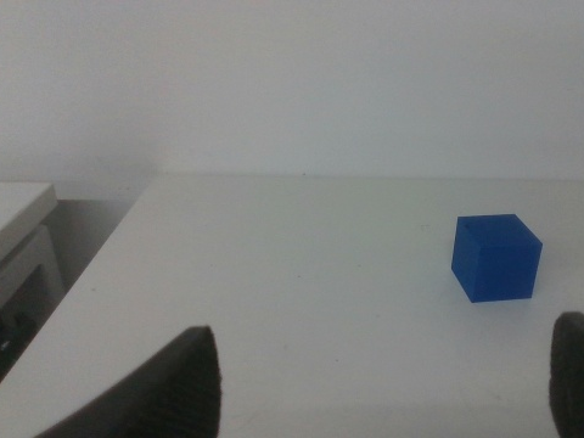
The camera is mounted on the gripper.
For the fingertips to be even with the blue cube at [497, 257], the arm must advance 0.283 metres.
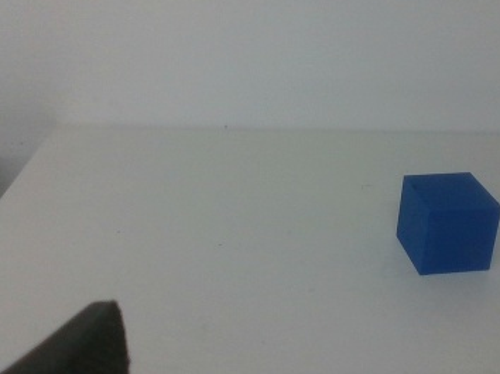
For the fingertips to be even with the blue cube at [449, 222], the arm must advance 0.283 metres.
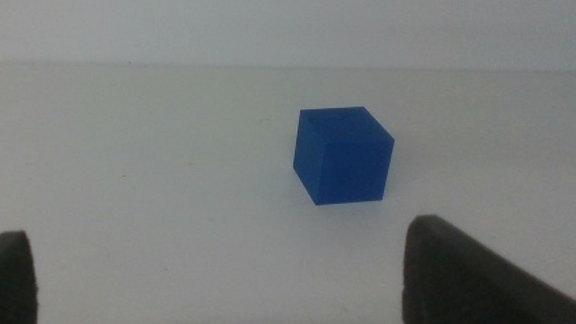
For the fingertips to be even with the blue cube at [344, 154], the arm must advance 0.284 metres.
